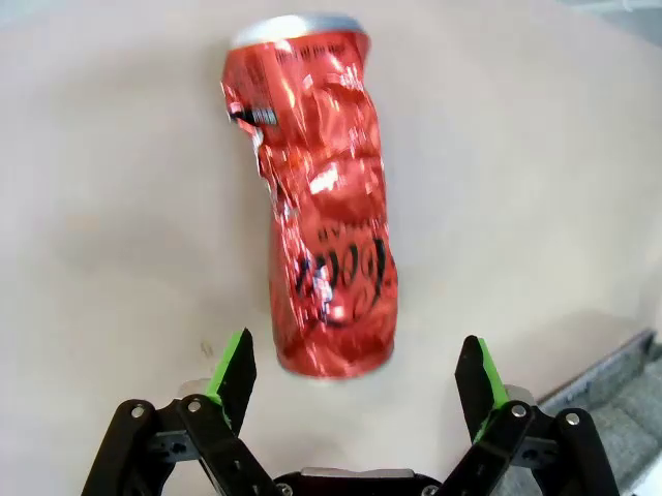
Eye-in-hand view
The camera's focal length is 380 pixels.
<question>Distance of the point at (378, 39) from camera < 10 inches? Reply YES or NO.</question>
<answer>YES</answer>
<question>Tell me how far into the scene the point at (622, 361) sits, measured from the camera. Tell me briefly.</question>
<answer>Around 11.4 inches.</answer>
<question>Which is further into the scene, the point at (238, 283) or the point at (380, 211)? Answer in a sentence.</question>
<answer>My answer is the point at (238, 283).</answer>
<question>distance camera the crushed red can at (323, 257)
Answer in a sentence.</question>
<answer>It's about 4.9 inches away.</answer>
<question>which is nearer, the point at (218, 432) or the point at (231, 124)
Tell me briefly.</question>
<answer>Looks like the point at (218, 432).</answer>
<question>How far are the point at (218, 432) and the crushed red can at (323, 257) from each other? Answer in a sentence.</question>
<answer>The distance is about 2.5 inches.</answer>
<question>depth of the point at (454, 209)
Tell me briefly.</question>
<answer>Somewhere near 7.4 inches.</answer>
